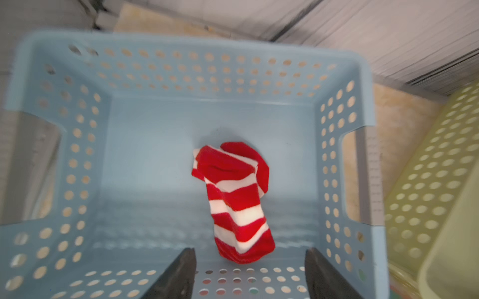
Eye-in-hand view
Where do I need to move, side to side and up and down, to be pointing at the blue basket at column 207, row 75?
left 1.6 inches / up 3.2 inches

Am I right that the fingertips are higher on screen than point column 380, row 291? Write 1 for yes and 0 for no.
1

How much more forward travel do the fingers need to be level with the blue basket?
around 5.3 inches

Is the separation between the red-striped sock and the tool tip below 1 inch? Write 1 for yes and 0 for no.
0

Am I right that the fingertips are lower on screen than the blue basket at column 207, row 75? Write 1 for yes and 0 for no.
1

